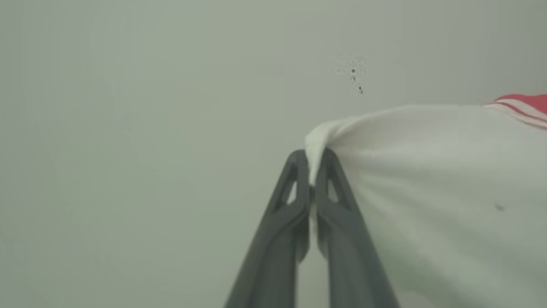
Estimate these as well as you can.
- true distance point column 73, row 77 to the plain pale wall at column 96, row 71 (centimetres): 3.1
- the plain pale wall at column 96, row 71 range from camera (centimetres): 47.0
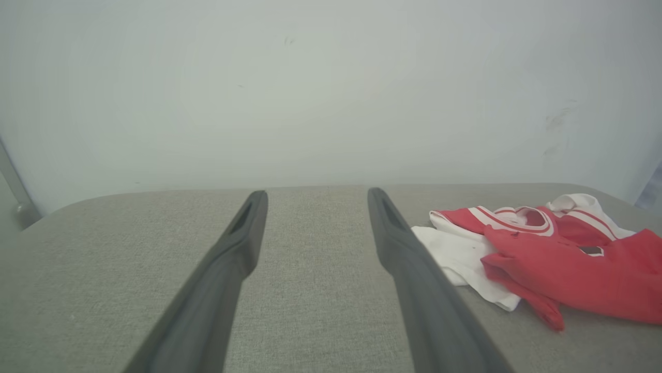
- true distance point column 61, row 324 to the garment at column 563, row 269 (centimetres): 45.6
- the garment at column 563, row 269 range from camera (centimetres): 22.6
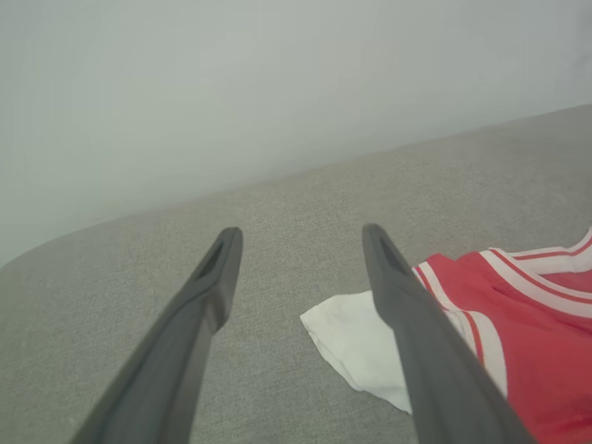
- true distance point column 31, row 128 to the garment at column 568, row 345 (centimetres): 68.3
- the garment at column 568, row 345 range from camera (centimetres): 16.2
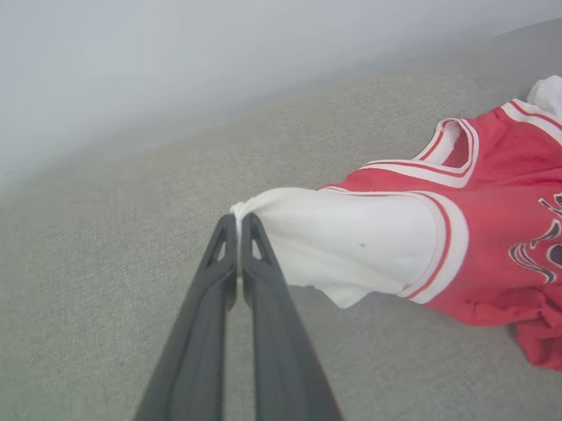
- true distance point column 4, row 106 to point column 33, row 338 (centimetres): 33.3
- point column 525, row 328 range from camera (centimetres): 23.7
